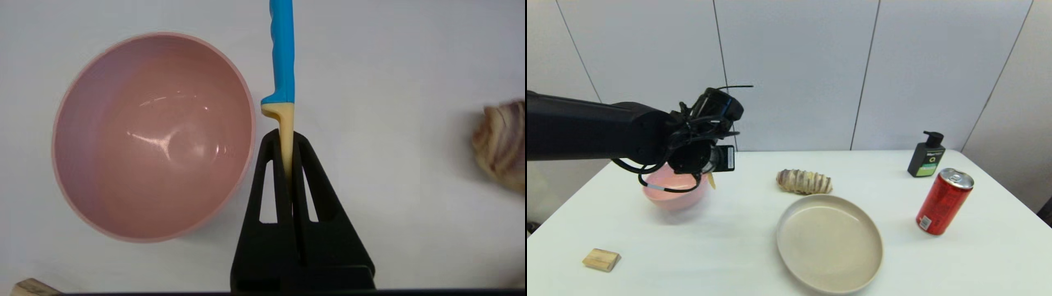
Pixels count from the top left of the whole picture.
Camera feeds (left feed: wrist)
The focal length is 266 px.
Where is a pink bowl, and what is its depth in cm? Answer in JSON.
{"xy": [151, 136], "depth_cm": 24.5}
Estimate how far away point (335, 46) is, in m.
0.265
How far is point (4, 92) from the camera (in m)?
0.289
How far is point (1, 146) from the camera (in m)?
0.276
